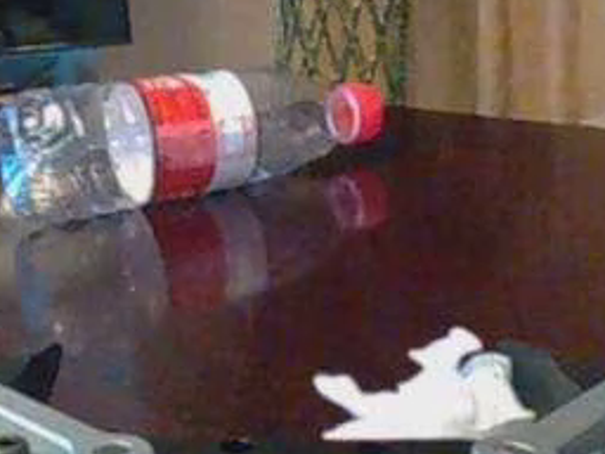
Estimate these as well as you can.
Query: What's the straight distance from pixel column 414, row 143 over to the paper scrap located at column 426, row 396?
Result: 30.2 centimeters
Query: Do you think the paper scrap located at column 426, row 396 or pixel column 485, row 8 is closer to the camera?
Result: the paper scrap located at column 426, row 396
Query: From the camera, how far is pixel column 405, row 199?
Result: 44.3 centimeters
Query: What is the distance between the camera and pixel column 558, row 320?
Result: 30.7 centimeters
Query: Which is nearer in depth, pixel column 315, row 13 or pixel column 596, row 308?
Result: pixel column 596, row 308
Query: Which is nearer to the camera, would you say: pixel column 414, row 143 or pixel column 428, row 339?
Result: pixel column 428, row 339
